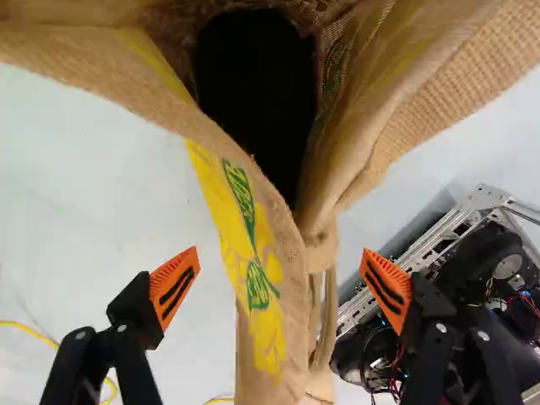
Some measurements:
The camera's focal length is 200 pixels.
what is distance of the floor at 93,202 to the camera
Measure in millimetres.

384 mm.

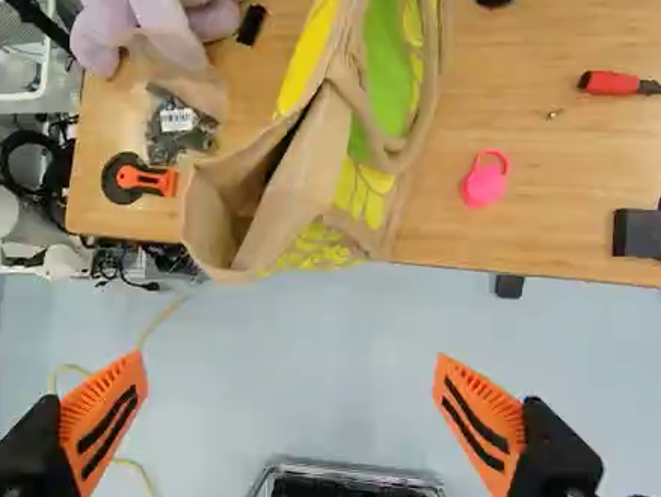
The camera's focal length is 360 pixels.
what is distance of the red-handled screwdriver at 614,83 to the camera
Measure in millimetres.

531 mm.

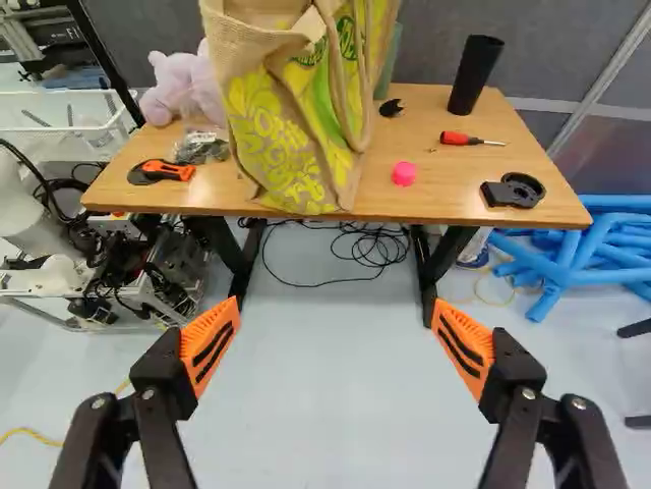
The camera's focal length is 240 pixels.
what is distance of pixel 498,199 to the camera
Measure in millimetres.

491 mm.

